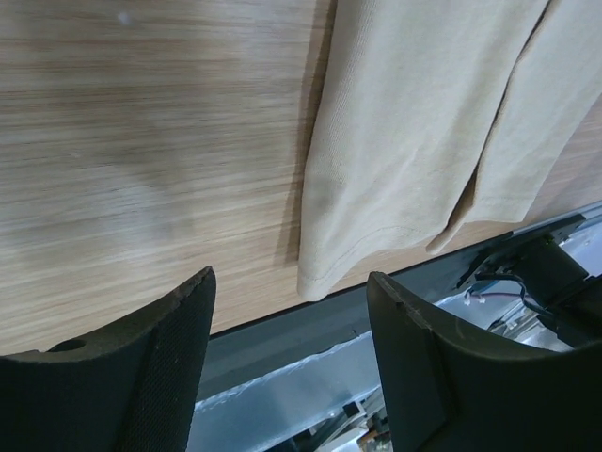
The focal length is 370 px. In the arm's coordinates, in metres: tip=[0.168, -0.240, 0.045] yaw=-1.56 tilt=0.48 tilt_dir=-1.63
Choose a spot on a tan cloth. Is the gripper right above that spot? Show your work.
Tan cloth: pixel (420, 72)
Spot straight below the gripper: (255, 209)
Gap right in the image: about 0.078 m
Gap up in the image: about 0.049 m
Image right, in the arm's axes = (cos(yaw), sin(yaw)) = (cos(-1.56), sin(-1.56)) = (0.011, -1.000)
Image up, in the arm's axes = (-sin(yaw), cos(yaw)) = (1.000, 0.011)
Move = gap right * image right + gap up * image up = 0.078 * (0.011, -1.000) + 0.049 * (1.000, 0.011) = (0.050, -0.077) m
Target = tip + move = (0.168, -0.240) + (0.050, -0.077) = (0.218, -0.317) m
Distance to move = sqrt(0.050^2 + (-0.077)^2) = 0.092 m
Lined up (within 0.02 m)? 0.092 >= 0.02, so no
